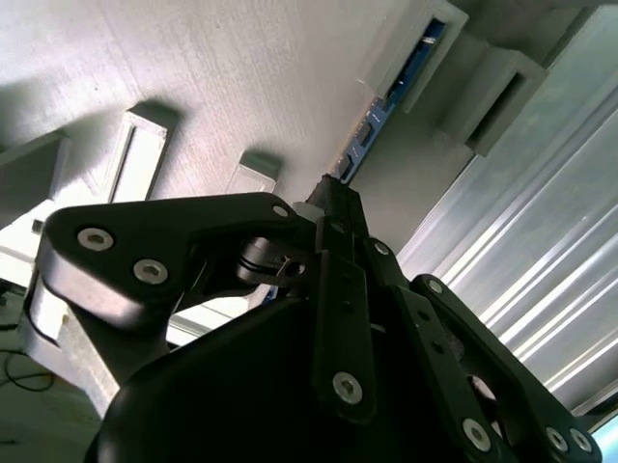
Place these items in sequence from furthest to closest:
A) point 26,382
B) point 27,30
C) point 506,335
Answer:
1. point 26,382
2. point 506,335
3. point 27,30

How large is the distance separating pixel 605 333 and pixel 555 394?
0.187 ft

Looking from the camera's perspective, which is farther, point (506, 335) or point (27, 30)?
point (506, 335)

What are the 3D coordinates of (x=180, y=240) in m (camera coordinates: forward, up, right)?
(0.086, -0.003, -0.029)

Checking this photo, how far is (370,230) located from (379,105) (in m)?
0.062

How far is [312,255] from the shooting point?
4.31 inches

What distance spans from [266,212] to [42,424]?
69.39 inches

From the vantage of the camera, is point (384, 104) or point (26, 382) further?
point (26, 382)

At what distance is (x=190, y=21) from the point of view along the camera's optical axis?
14.0cm

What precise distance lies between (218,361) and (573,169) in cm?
18.8

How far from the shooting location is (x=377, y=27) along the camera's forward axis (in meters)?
0.144

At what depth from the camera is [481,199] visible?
7.30 inches

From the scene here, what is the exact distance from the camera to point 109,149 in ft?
0.539

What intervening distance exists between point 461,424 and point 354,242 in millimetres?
70

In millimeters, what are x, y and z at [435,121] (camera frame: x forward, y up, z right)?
(162, 46, 54)

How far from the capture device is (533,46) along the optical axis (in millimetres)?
151

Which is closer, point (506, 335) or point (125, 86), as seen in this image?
point (125, 86)

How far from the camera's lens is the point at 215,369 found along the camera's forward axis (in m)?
0.066

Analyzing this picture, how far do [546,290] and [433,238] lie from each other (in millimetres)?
80

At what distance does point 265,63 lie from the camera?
148mm

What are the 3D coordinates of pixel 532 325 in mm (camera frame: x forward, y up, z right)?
(228, -58, 135)

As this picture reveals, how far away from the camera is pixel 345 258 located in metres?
0.109

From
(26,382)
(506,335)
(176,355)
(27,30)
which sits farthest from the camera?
(26,382)
